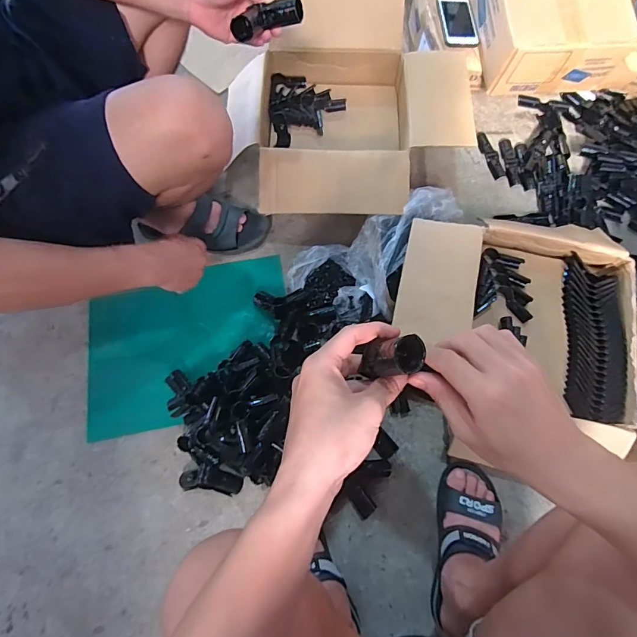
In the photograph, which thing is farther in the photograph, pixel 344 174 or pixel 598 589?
pixel 344 174

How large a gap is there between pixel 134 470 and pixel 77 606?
8.35 inches

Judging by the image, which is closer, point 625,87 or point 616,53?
point 616,53

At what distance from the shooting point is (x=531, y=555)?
480mm

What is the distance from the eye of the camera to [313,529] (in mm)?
280

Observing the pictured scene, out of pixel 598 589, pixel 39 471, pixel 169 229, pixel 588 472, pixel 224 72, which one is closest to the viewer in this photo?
pixel 588 472

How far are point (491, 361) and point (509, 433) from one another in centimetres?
5.4

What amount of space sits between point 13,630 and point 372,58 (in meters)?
1.28

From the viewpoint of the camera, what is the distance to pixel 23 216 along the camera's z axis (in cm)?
54.6

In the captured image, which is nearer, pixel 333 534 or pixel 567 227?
pixel 333 534

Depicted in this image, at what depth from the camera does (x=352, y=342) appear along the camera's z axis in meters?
0.34

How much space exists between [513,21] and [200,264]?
0.79 meters

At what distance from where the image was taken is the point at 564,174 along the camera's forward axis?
88.1 cm

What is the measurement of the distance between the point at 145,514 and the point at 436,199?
790mm

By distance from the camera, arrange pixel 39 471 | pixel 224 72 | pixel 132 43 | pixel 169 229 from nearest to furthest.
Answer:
pixel 132 43
pixel 39 471
pixel 169 229
pixel 224 72

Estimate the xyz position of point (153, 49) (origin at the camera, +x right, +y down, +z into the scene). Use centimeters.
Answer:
(-29.1, -47.7, 70.6)

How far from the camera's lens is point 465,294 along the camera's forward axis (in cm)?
70.4

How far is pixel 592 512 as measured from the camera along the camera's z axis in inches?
11.51

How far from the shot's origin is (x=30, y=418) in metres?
0.81

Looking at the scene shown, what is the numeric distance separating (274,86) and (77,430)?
2.764ft

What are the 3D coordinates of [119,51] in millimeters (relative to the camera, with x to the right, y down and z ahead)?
(-330, -446, 668)

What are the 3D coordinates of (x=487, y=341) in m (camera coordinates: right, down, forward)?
(0.137, 0.018, 0.323)

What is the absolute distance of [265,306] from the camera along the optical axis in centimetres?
80.4
